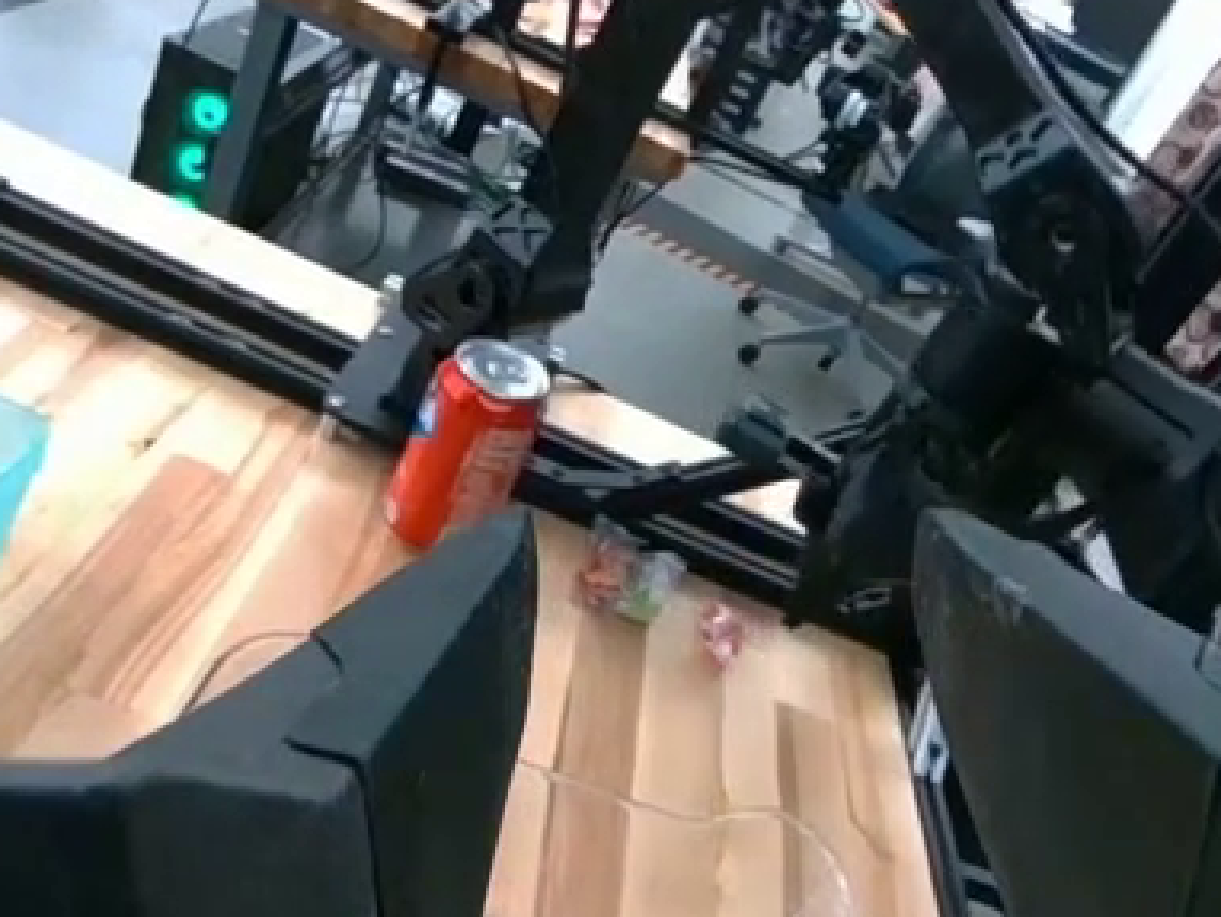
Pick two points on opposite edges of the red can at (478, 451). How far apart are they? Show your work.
True span ≈ 6.3 cm
Endpoints: (418, 427), (521, 469)
Apparent span = √((521 - 418)² + (469 - 427)²) = 111 px
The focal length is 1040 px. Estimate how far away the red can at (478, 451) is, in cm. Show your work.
Distance = focal length · true span / apparent span = 1040 · 6.3 / 111 = 59.0 cm
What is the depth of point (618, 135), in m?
0.597
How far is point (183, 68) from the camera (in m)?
2.027
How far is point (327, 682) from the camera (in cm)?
6.8
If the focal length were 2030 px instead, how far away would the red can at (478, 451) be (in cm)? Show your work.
Distance = focal length · true span / apparent span = 2030 · 6.3 / 111 = 115.2 cm
